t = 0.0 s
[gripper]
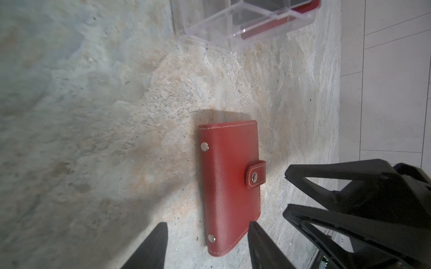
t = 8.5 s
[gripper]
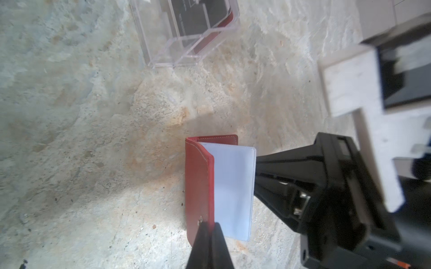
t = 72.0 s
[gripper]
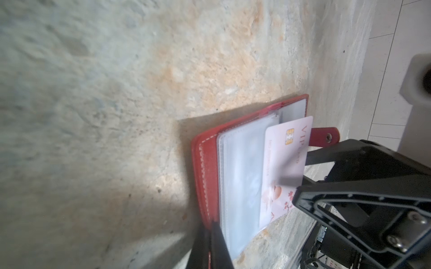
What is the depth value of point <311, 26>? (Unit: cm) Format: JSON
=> {"value_cm": 15.0}
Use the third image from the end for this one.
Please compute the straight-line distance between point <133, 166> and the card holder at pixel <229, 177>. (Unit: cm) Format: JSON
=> {"value_cm": 7.4}
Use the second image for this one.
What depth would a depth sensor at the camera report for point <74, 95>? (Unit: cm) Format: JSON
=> {"value_cm": 13.7}
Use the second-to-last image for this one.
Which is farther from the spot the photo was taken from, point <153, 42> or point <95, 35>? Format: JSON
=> {"value": "point <153, 42>"}
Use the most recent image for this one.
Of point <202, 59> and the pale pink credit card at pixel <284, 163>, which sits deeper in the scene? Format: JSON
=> {"value": "pale pink credit card at pixel <284, 163>"}
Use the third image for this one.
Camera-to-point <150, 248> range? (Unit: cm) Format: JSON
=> {"value_cm": 7.1}
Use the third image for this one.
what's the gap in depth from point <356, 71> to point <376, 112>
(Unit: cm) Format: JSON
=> {"value_cm": 10.5}
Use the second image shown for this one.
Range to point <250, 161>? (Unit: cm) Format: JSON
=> {"value_cm": 13.1}
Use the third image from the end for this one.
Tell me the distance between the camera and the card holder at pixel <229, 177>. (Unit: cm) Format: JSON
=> {"value_cm": 12.8}
